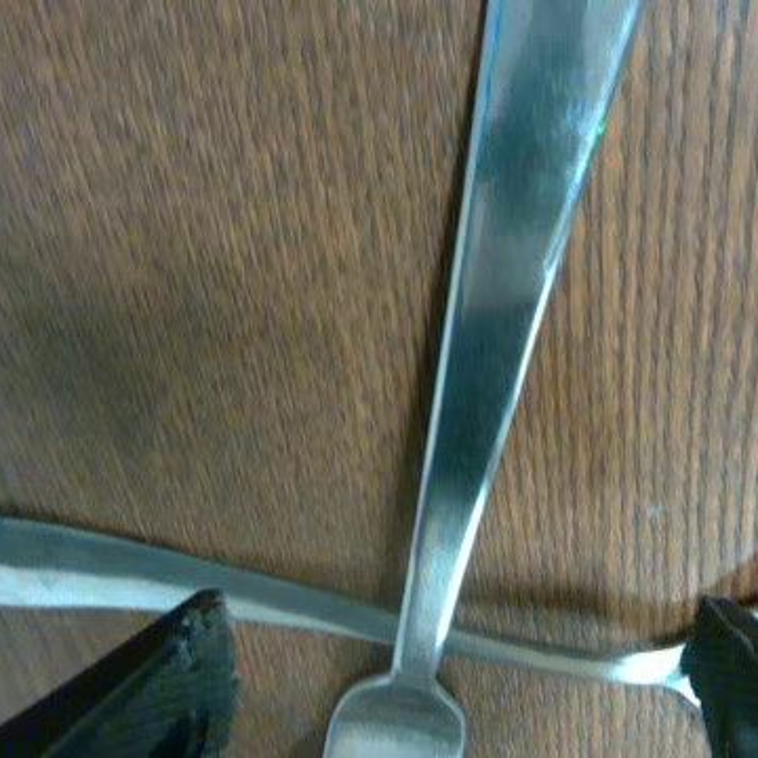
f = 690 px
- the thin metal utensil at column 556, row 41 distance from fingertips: 3.1 inches
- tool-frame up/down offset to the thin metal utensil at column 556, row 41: up: 2.9 inches
